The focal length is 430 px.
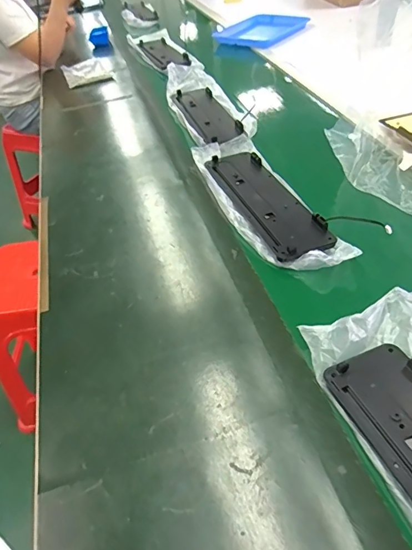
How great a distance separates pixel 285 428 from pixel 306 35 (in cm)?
144.9

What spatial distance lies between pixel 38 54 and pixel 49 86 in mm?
134

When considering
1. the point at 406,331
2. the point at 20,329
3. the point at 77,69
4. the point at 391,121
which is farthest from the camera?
the point at 77,69

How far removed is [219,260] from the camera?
69.2 cm

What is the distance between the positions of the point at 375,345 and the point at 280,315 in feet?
0.416

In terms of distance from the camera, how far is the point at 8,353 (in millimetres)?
1027

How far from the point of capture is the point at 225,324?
590mm

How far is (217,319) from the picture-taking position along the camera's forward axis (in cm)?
59.9

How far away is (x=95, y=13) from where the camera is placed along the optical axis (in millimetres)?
2091

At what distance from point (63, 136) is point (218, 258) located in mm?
713

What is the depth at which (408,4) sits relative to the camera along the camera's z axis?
129.0 centimetres

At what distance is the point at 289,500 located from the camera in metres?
0.424

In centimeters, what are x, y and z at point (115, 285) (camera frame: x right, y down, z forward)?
(-14.3, 1.7, 67.3)

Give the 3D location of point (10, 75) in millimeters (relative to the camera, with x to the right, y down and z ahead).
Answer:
(-685, -699, 1492)

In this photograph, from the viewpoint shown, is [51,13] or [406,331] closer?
[406,331]

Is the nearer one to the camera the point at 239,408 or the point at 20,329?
the point at 239,408

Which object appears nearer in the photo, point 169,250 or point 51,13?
point 169,250

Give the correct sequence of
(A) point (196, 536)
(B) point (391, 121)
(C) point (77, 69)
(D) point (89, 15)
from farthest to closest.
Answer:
(D) point (89, 15), (C) point (77, 69), (B) point (391, 121), (A) point (196, 536)

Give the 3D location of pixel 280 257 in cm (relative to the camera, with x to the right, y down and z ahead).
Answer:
(11.7, -2.8, 66.9)

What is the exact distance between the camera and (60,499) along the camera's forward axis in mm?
453

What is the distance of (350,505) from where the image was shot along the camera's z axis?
16.33 inches

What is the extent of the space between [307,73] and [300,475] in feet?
4.379

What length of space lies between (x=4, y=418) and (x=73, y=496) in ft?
3.199
